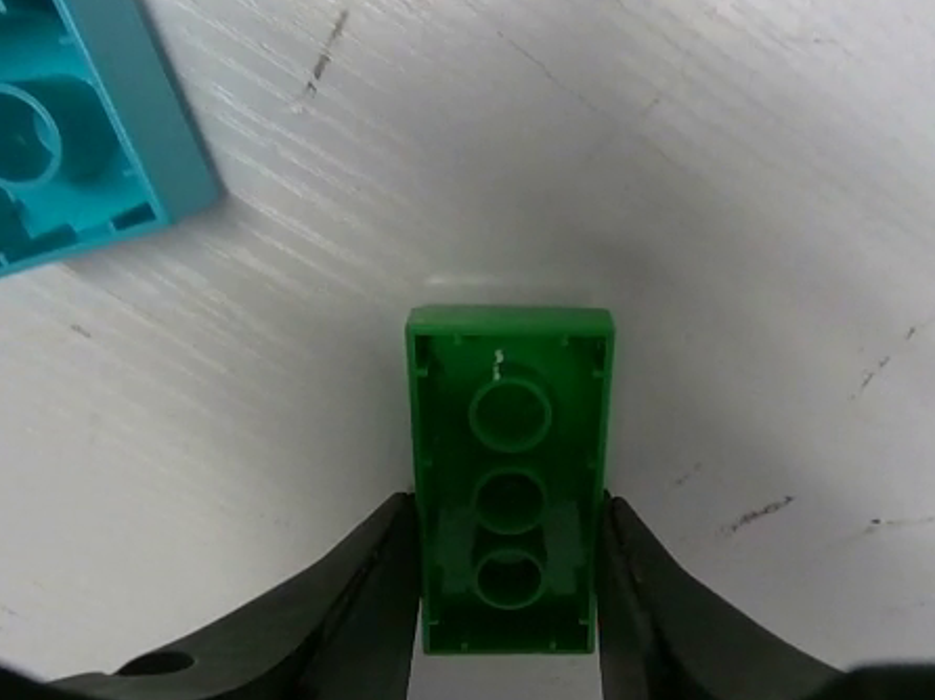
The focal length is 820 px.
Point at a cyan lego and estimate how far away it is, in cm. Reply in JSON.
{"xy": [34, 135], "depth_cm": 11.1}
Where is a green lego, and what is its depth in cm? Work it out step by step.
Pixel: (510, 382)
Edges: (416, 479), (602, 479)
Apparent size = 602 - 416 = 186 px
Physical size: about 3.1 cm
Depth = focal length * physical size / apparent size = 820 * 3.1 / 186 = 13.7 cm
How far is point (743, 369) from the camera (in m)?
0.142
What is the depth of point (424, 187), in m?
0.127
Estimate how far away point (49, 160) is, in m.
0.113
